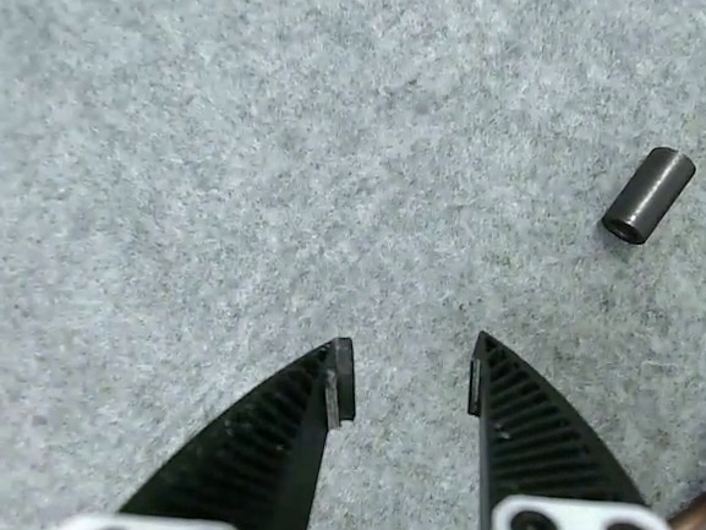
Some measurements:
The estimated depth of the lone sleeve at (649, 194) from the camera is 19 cm.
